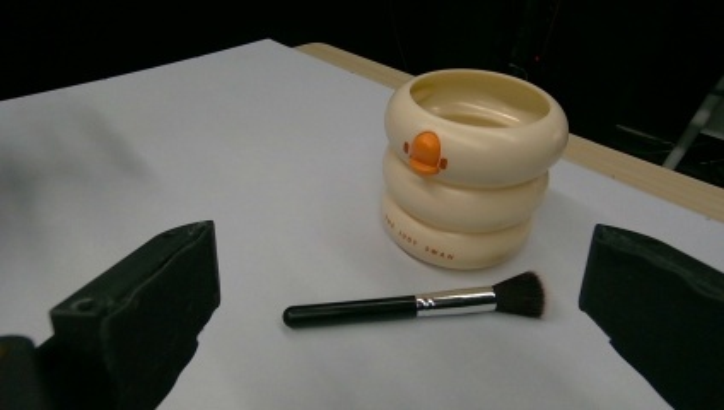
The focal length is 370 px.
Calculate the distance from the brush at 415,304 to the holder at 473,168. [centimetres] 8.2 centimetres.
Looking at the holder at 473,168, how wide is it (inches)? 3.6 inches.
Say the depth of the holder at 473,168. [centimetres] 18.5 centimetres.
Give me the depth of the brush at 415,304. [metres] 0.208 metres.
